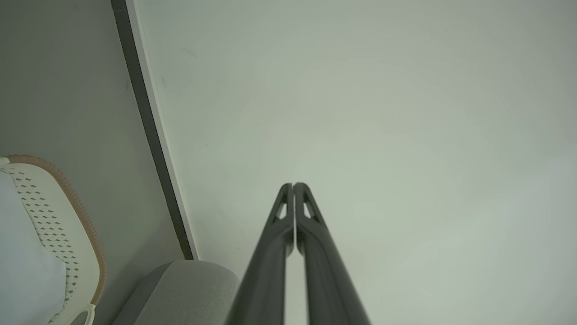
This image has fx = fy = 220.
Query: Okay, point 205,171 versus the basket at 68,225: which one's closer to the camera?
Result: the basket at 68,225
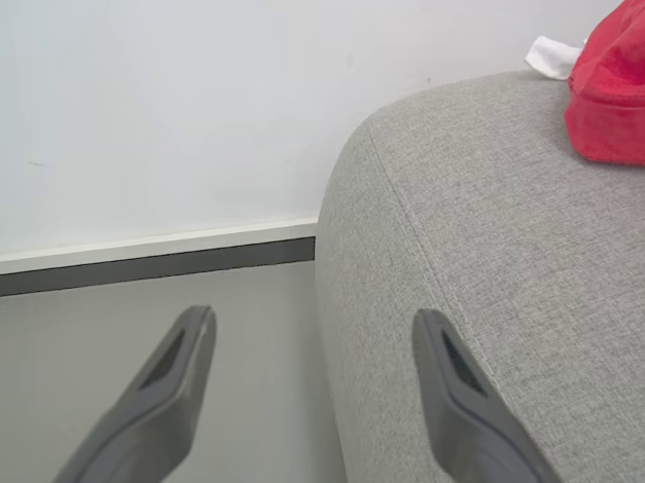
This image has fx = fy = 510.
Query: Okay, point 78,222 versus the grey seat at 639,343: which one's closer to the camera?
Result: the grey seat at 639,343
